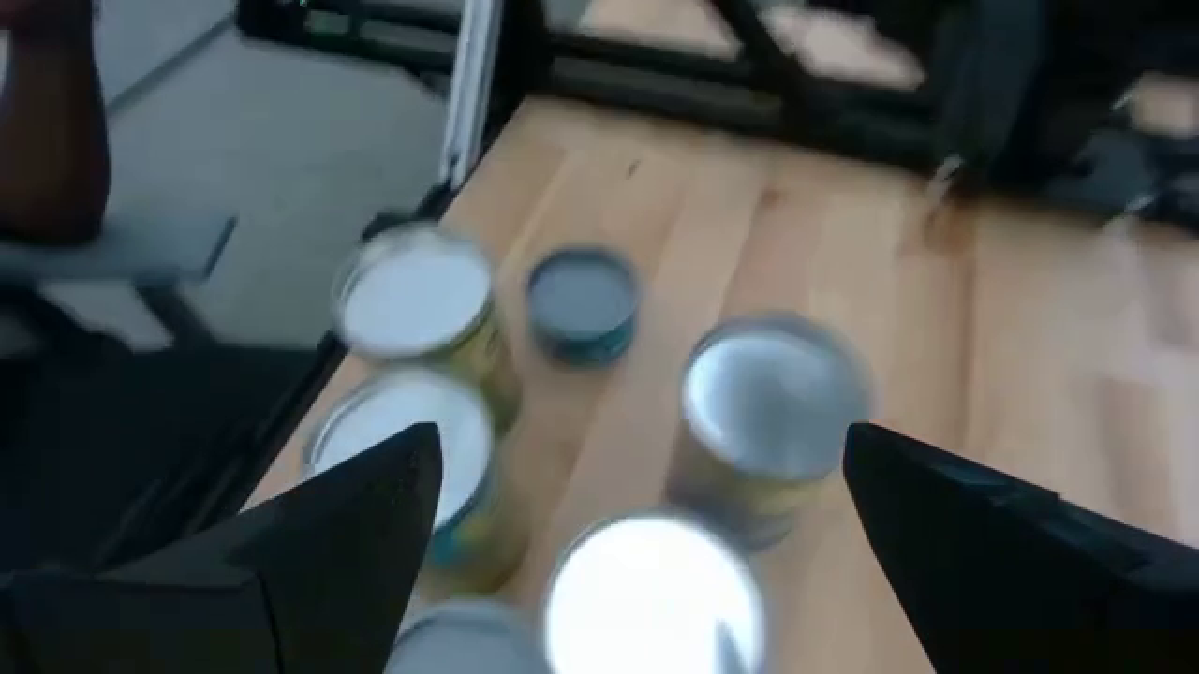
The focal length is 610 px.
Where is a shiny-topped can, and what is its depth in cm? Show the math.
Location: (656, 609)
Edges: (547, 592), (761, 592)
Size in the image = 761 - 547 = 214 px
Real size ~ 6.5 cm
Distance from the camera = focal length * real size / size in the image = 610 * 6.5 / 214 = 18.5 cm
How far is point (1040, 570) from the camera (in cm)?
6.6
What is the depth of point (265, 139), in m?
1.809
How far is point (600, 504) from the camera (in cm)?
29.8
